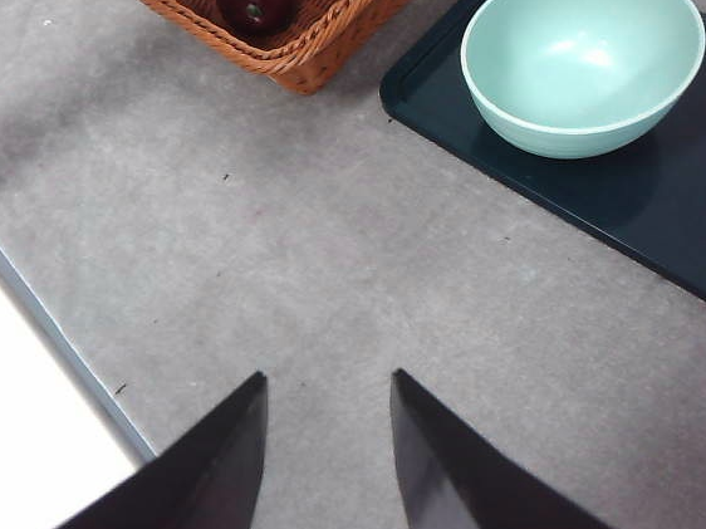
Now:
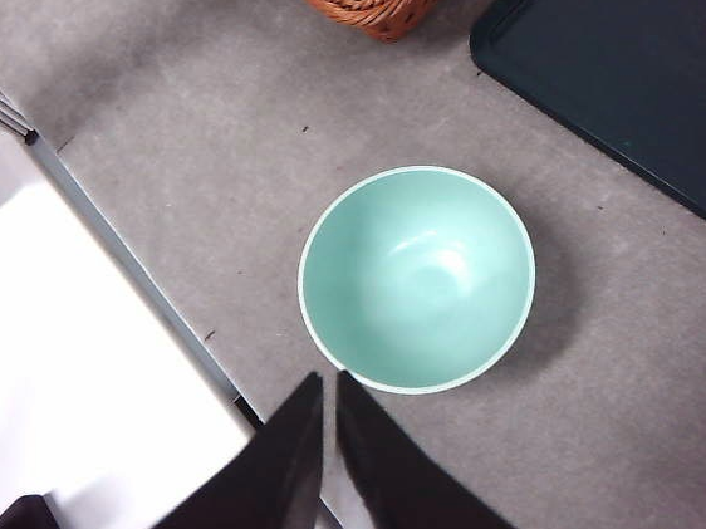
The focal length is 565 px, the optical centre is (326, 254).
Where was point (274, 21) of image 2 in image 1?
[198, 80]
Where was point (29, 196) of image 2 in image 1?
out of view
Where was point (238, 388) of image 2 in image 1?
[148, 444]
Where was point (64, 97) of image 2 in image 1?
out of view
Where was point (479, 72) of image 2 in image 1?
[390, 119]
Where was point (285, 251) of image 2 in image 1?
[203, 297]
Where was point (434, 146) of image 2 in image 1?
[349, 188]
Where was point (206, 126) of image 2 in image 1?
[128, 178]
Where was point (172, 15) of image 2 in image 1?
[100, 77]
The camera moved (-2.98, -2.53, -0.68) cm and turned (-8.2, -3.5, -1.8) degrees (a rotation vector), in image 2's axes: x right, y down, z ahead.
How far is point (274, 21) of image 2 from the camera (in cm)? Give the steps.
In image 1: (198, 80)
Lens distortion: small
With the camera's turn undone = (198, 80) rotated by (8.2, 3.5, 1.8) degrees = (235, -14)
Shift in x = 235 − 274 = -39 px
Pixels from centre = 235 − 326 = -91 px
Depth = (focal length × move right − pixels from centre × move ahead) / shift = (565 × (-2.98) − (-91) × (-0.68)) / (-39) = (-1683.7 − 61.88) / (-39) = -1745.58 / (-39) = 44.8 cm
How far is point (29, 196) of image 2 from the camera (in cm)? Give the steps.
In image 1: out of view, so can't triangulate
Depth ≈ 46.3 cm
